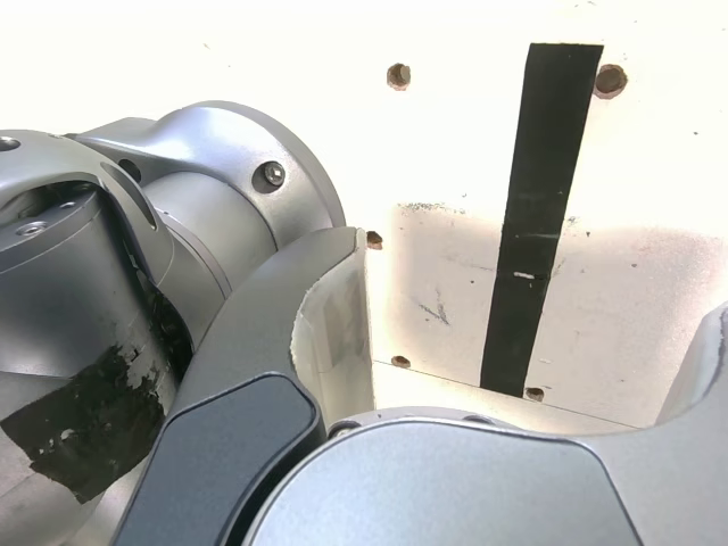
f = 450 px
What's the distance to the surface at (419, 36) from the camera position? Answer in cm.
Depth: 14.1 cm.
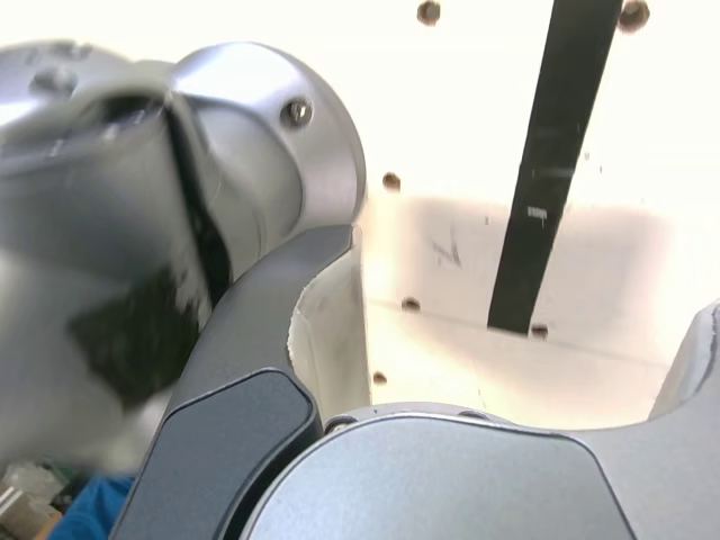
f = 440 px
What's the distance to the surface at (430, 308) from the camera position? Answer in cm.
Depth: 23.1 cm.
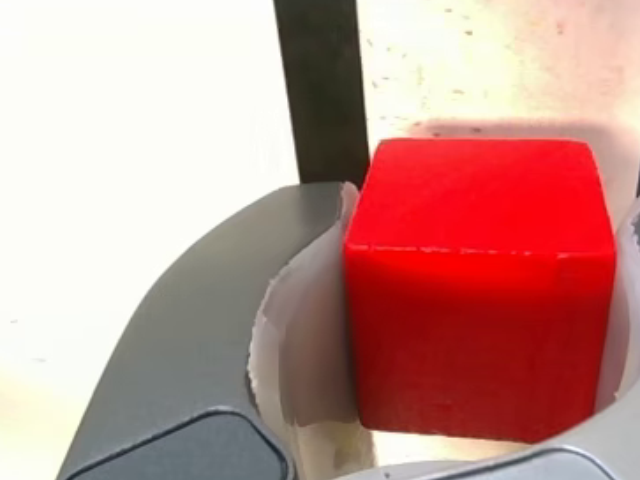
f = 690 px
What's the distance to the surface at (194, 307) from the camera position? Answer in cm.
Depth: 9.1 cm.
